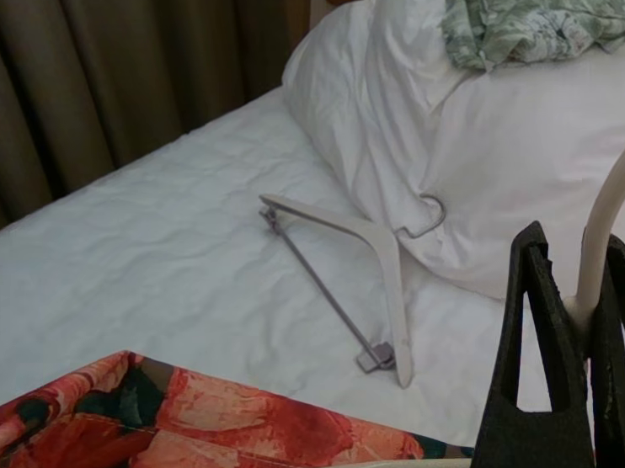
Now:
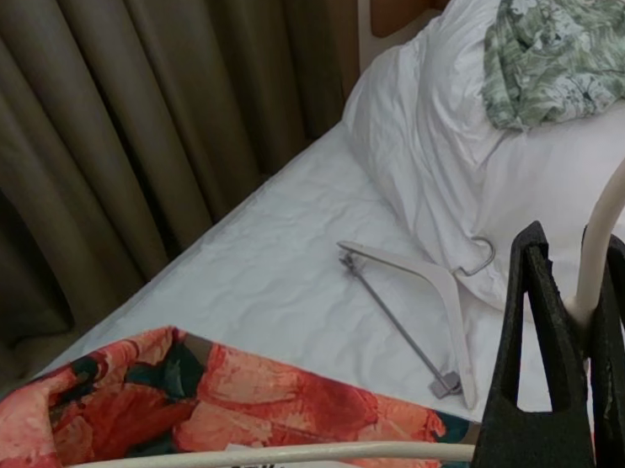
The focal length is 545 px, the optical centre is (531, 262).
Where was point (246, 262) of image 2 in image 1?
[143, 209]
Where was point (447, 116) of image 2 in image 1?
[400, 52]
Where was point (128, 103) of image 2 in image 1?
[27, 43]
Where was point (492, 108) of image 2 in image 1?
[452, 42]
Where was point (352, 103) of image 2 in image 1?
[295, 60]
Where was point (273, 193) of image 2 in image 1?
[190, 142]
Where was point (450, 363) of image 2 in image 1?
[383, 334]
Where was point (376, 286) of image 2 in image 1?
[303, 246]
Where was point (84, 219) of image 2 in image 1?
out of view
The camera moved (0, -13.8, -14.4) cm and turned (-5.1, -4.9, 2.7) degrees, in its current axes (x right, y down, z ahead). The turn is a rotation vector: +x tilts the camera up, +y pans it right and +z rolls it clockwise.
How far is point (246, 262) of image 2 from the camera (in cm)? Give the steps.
In image 1: (143, 209)
Lens distortion: small
Corrected for the turn = (143, 209) rotated by (5.1, 4.9, -2.7) degrees = (203, 180)
Disparity in y = 180 - 262 = -82 px
Pixels from centre = 180 - 262 = -82 px
Depth = (focal length × move down - pixels from centre × move ahead) / disparity = (545 × (-13.8) - (-82) × (-14.4)) / (-82) = (-7521 - 1180.8) / (-82) = -8701.8 / (-82) = 106.1 cm
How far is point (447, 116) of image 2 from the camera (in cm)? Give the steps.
In image 1: (400, 52)
Lens distortion: small
Corrected for the turn = (400, 52) rotated by (5.1, 4.9, -2.7) degrees = (433, 4)
Disparity in y = 4 - 116 = -112 px
Pixels from centre = 4 - 262 = -258 px
Depth = (focal length × move down - pixels from centre × move ahead) / disparity = (545 × (-13.8) - (-258) × (-14.4)) / (-112) = (-7521 - 3715.2) / (-112) = -11236.2 / (-112) = 100.3 cm
